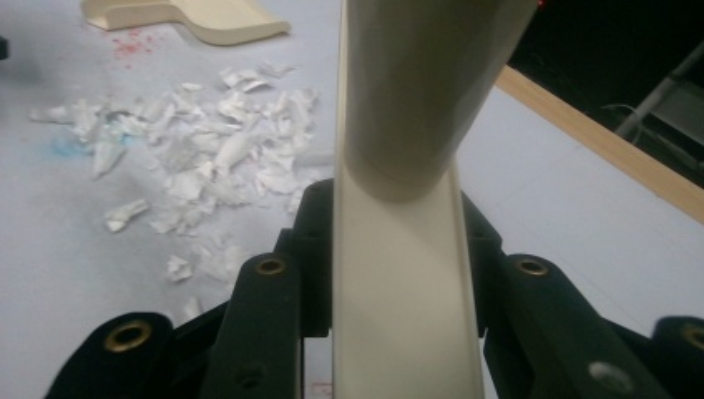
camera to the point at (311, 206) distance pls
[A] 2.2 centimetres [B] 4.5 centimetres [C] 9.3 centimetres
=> [C]
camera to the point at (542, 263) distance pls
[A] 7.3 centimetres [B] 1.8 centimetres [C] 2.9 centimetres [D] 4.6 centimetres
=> [A]
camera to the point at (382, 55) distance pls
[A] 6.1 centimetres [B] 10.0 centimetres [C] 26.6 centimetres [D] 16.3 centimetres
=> [A]
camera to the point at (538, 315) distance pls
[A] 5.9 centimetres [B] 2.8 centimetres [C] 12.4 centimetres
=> [A]
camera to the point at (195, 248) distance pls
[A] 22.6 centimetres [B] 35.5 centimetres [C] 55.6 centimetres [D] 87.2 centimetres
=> [A]
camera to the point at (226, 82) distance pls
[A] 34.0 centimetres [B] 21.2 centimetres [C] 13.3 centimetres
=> [A]
